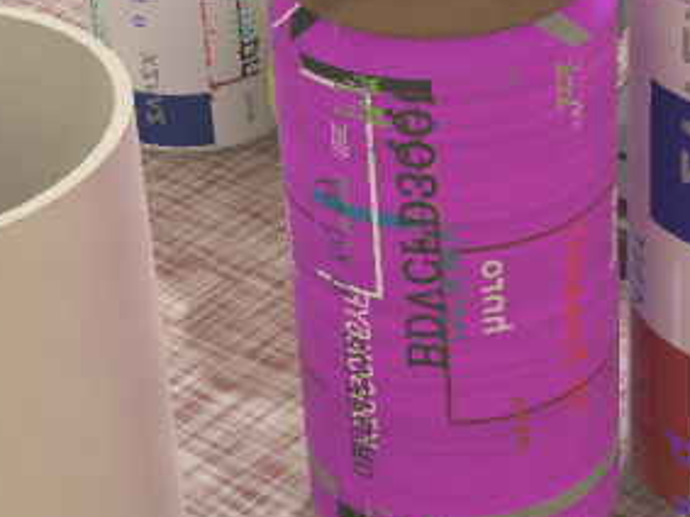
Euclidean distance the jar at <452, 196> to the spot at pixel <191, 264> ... 16 cm
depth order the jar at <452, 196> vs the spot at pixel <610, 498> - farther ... the spot at pixel <610, 498>
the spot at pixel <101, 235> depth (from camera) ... 39 cm
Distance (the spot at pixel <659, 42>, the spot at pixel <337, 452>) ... 10 cm
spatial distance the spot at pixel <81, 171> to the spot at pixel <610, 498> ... 13 cm
